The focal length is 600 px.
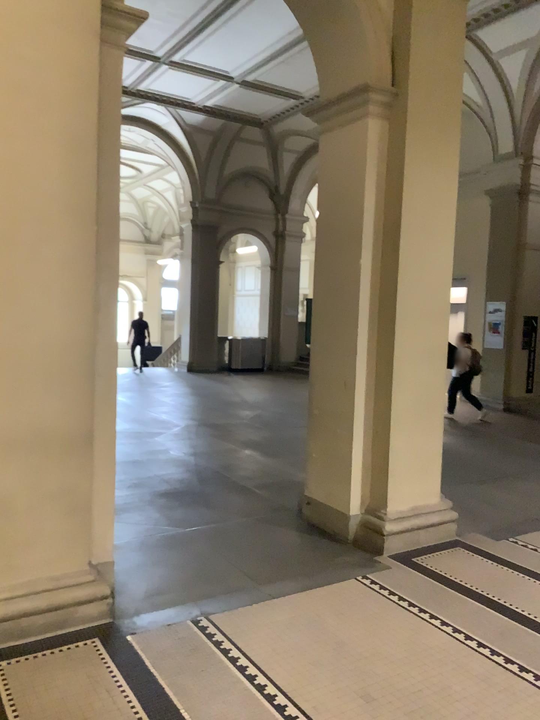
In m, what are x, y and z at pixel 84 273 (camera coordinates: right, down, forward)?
(-0.96, -0.41, 3.13)

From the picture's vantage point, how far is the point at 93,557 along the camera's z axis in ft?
10.8

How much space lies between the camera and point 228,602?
11.0 ft

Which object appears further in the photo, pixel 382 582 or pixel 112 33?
pixel 382 582

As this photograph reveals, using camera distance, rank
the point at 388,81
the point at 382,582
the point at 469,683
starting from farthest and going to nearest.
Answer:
the point at 388,81
the point at 382,582
the point at 469,683

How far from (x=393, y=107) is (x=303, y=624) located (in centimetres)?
336

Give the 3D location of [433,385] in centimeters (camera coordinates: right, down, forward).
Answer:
(120, 24, 439)

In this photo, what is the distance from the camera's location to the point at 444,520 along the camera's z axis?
4.50 m

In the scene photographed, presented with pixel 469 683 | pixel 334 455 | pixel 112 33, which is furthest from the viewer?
pixel 334 455

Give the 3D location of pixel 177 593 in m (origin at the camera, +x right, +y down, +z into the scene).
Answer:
(-0.52, 1.38, 3.43)

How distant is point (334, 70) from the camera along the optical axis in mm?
4375

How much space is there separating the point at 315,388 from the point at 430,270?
4.12 feet

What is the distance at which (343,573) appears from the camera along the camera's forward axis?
12.4 ft

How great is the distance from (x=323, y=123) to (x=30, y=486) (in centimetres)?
325

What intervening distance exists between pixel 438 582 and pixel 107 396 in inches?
90.4

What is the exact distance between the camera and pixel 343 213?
4.44 meters

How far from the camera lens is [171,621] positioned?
122 inches

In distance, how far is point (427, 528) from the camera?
14.5 ft

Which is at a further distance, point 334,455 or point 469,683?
point 334,455

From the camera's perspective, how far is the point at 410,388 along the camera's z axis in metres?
4.32

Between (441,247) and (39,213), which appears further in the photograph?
(441,247)

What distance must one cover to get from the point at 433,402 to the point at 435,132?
194 centimetres

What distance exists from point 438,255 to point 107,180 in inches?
95.2
